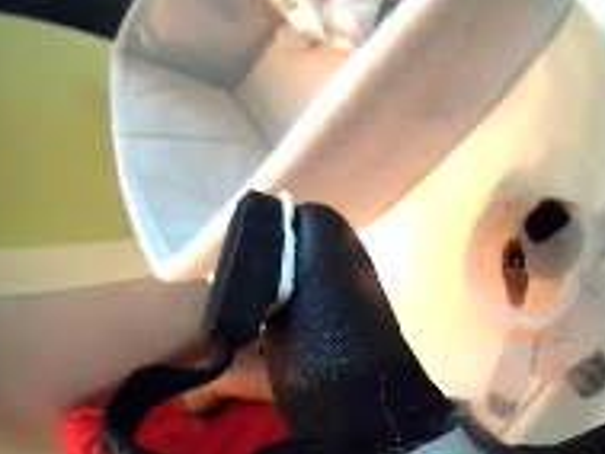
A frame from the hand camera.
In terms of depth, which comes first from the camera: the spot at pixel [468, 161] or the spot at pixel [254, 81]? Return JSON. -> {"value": "spot at pixel [468, 161]"}
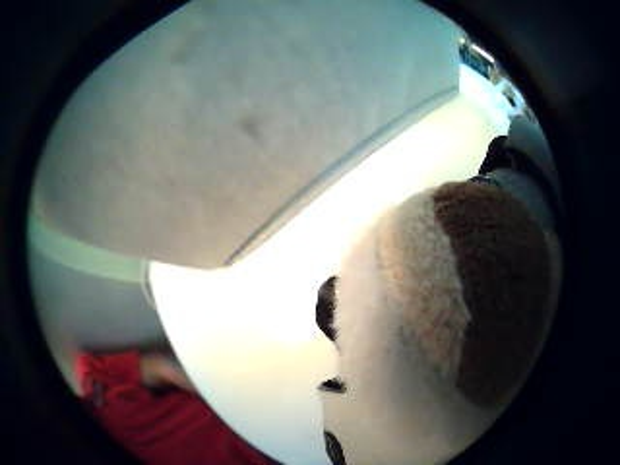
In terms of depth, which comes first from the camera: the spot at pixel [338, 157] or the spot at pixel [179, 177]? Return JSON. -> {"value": "spot at pixel [179, 177]"}
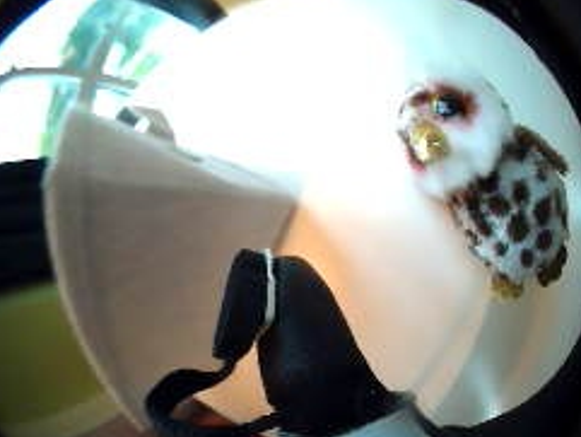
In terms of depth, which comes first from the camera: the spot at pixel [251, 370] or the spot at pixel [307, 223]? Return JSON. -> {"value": "spot at pixel [307, 223]"}
